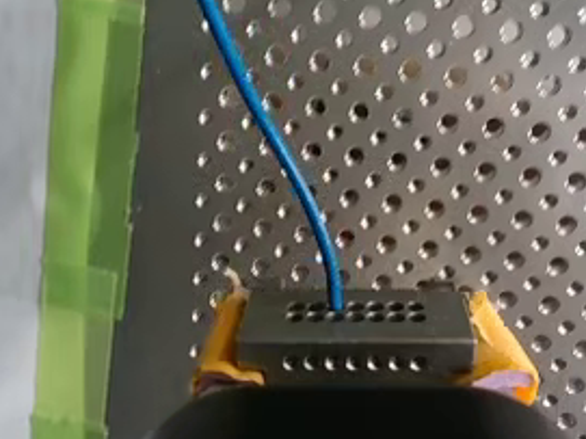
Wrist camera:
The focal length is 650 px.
Find the depth of the surface at <46, 35>. (Unit: cm) A rough figure will do.
31 cm
Give the depth of the surface at <184, 81> relative to the camera. (Unit: cm) A rough figure will do.
30 cm
Along the viewing direction, how far away is the surface at <427, 132> (cm)? A rough figure will do.
29 cm
Is the surface at <126, 407> less than 27 cm away from where the picture was taken?
No
Estimate how far from the lens the surface at <57, 148> is. (Unit: cm) A rough figure will do.
32 cm
What is the distance between the camera and the surface at <295, 70> (cm)? A rough figure will do.
29 cm
How far does the camera sit from the surface at <111, 213> (cm)? A rough figure will do.
33 cm
